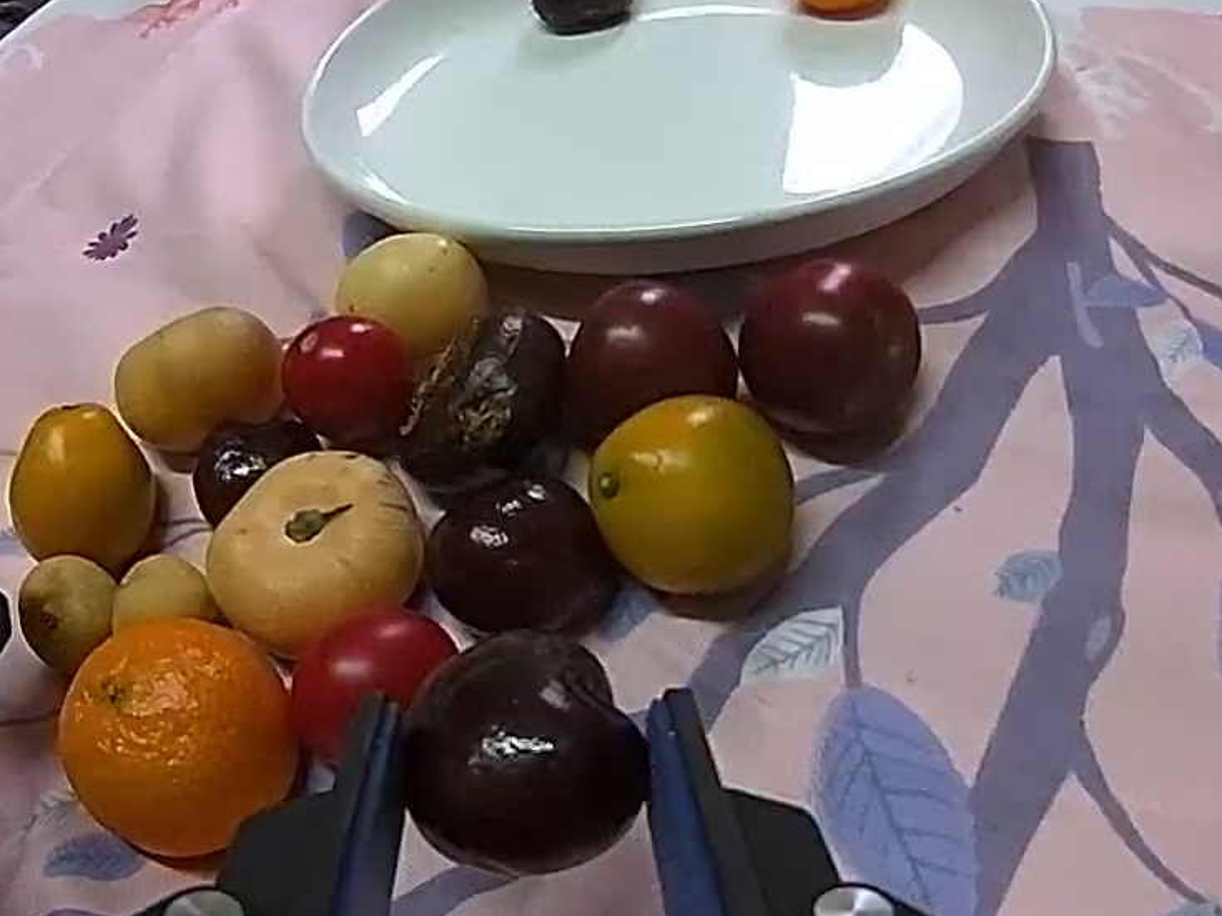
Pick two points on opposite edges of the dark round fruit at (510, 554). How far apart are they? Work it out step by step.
Actual size ≈ 3.6 cm
Endpoints: (425, 559), (608, 550)
Apparent size = √((608 − 425)² + (559 − 550)²) = 183 px
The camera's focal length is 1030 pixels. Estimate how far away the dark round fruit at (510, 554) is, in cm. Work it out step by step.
Distance = focal length × actual size / apparent size = 1030 × 3.6 / 183 = 20.3 cm
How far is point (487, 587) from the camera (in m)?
0.20
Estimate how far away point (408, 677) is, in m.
0.18
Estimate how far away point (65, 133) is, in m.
0.45
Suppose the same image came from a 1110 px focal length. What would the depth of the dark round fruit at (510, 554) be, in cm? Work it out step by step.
Distance = focal length × actual size / apparent size = 1110 × 3.6 / 183 = 21.8 cm
